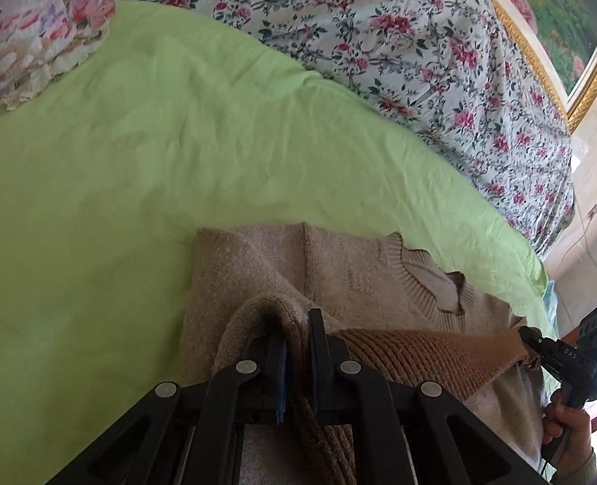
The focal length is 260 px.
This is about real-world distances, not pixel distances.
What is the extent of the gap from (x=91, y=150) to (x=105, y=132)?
23 millimetres

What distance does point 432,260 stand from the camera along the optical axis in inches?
10.97

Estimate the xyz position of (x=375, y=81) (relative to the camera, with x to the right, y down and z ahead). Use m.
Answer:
(0.096, -0.203, 0.276)

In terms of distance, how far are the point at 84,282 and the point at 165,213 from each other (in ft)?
0.226

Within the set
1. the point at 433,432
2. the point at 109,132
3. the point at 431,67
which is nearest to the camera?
the point at 433,432

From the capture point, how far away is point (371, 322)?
0.170 m

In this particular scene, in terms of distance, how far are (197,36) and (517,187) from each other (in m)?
0.615

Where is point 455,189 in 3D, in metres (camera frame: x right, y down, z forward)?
(0.258, -0.089, 0.372)

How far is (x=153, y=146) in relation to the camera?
0.173 m

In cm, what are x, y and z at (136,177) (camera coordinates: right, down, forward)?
(-11.2, -4.6, 15.4)

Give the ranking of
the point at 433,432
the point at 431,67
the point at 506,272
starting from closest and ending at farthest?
1. the point at 433,432
2. the point at 431,67
3. the point at 506,272

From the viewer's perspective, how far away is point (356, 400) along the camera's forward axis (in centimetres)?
6.3

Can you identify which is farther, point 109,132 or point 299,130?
point 299,130

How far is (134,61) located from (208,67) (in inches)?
3.13

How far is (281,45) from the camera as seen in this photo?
25.3 centimetres

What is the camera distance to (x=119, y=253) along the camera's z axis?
0.119 meters

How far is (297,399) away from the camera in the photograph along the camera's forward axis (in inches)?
3.29

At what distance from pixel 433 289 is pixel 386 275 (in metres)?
0.070

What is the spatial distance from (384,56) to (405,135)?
118 millimetres

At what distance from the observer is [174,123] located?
7.54 inches

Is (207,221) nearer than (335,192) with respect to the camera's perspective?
Yes

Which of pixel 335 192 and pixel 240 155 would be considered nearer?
pixel 240 155

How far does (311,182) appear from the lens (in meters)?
0.250
